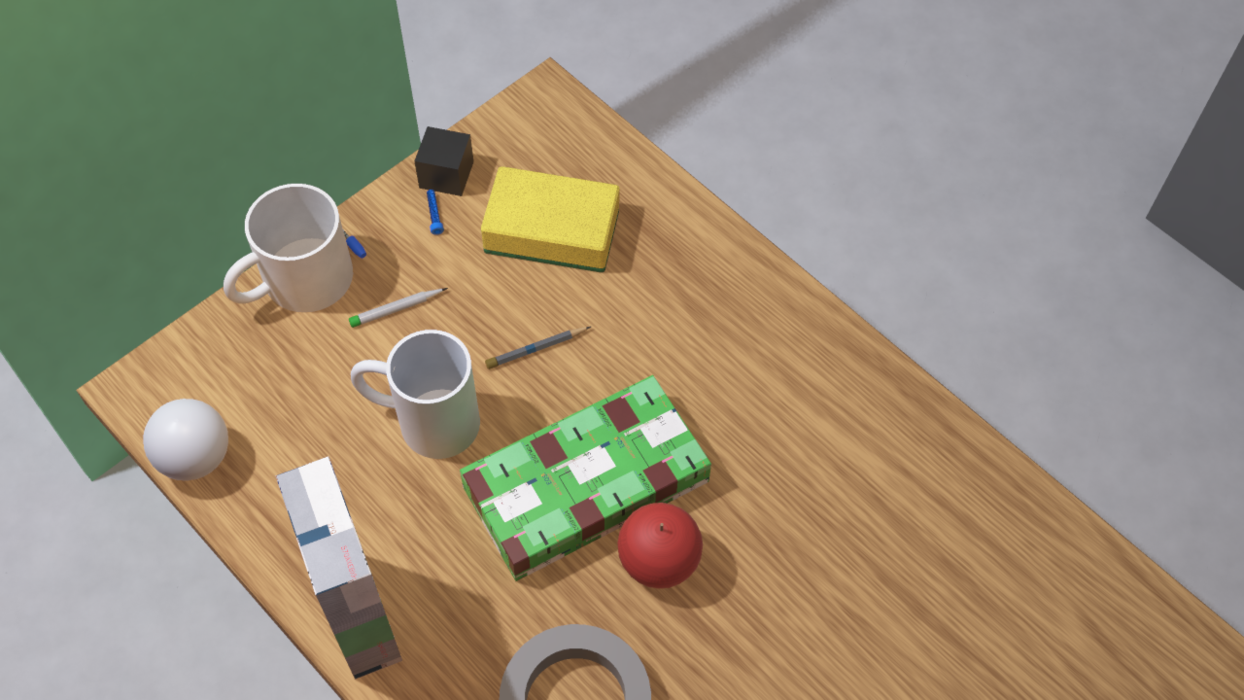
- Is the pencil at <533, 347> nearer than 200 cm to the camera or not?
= yes
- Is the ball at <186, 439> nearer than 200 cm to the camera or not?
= yes
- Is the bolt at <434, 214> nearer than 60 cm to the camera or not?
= no
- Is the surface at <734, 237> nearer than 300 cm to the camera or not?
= yes
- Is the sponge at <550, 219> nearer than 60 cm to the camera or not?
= no
